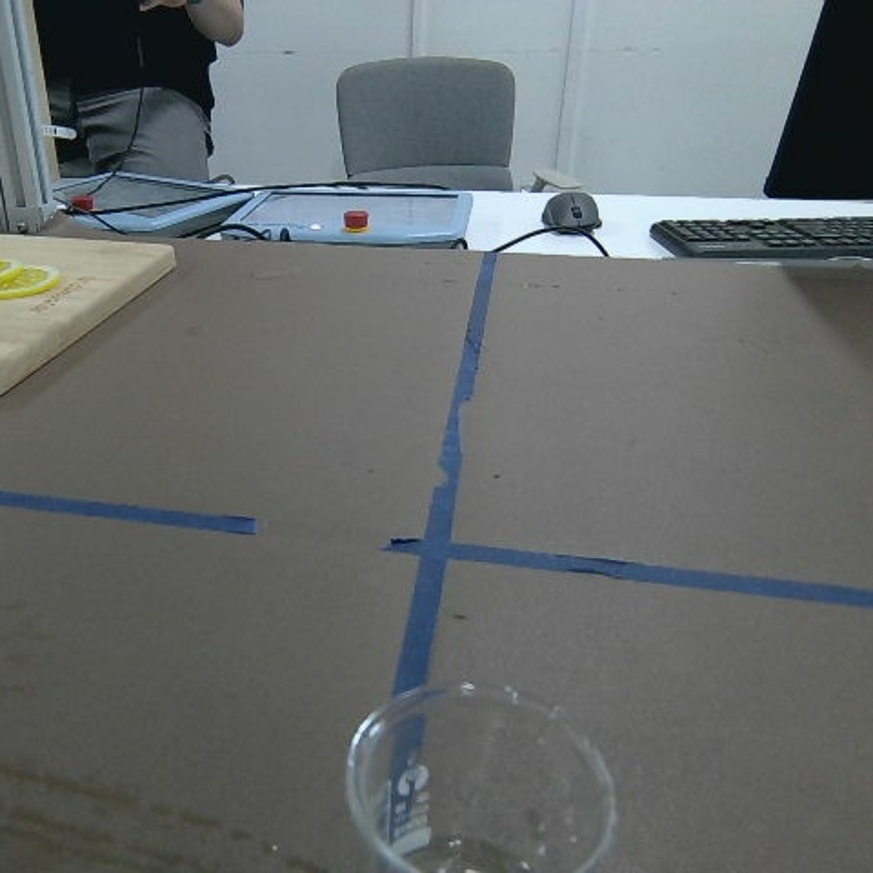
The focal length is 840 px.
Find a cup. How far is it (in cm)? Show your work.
Pixel: (470, 777)
Edges: (348, 778), (610, 778)
Apparent span = 610 - 348 = 262 px
Actual span ~ 7.0 cm
Distance from the camera = focal length * actual span / apparent span = 840 * 7.0 / 262 = 22.4 cm
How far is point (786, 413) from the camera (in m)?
0.41
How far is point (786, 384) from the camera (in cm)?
44.5
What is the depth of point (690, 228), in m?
1.03
